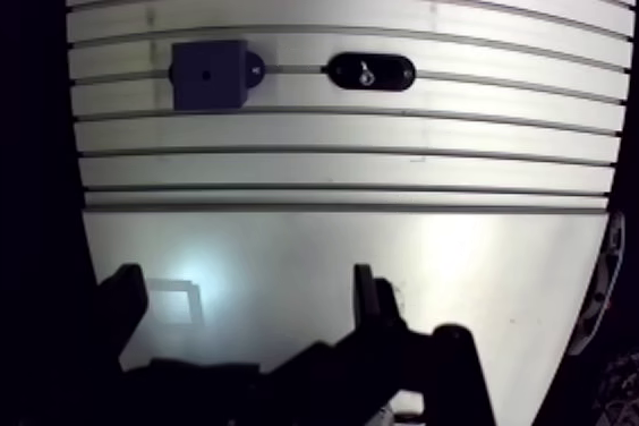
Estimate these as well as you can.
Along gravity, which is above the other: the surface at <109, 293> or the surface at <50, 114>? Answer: surface at <109, 293>
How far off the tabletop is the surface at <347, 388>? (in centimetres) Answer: 45.7
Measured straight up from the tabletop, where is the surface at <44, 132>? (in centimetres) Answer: 3.4
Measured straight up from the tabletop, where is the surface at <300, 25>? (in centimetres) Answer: 0.0
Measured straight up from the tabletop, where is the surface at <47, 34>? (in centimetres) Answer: 1.8
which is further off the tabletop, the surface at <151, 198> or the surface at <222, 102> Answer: surface at <222, 102>
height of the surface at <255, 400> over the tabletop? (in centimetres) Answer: 46.6
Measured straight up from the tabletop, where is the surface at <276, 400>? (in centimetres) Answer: 46.6
